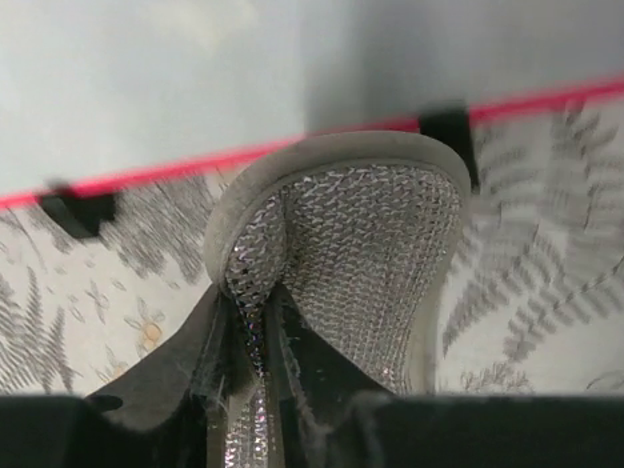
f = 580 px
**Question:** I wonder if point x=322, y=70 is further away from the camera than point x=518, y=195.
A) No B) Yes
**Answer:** A

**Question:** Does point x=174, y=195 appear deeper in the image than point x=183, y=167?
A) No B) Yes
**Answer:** B

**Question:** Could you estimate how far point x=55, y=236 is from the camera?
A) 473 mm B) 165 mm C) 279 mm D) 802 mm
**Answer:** C

